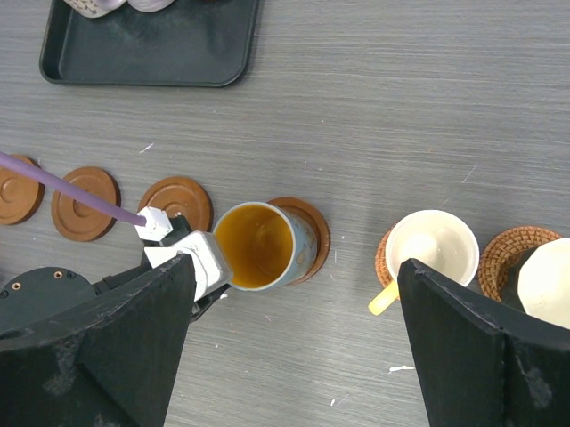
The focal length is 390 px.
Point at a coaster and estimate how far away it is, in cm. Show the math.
Position in the image: (524, 237)
Opposite edges: (481, 286), (537, 227)
Apparent size = sqrt((537 - 481)^2 + (286 - 227)^2) = 81 px
True size: about 9.1 cm
Distance = focal length * true size / apparent size = 390 * 9.1 / 81 = 43.8 cm
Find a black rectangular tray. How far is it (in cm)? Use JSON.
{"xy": [178, 46], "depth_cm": 56.4}
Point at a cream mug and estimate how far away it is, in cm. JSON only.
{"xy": [432, 237], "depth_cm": 35.9}
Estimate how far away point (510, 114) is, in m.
0.45
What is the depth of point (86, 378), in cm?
7.5
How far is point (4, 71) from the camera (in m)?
0.63
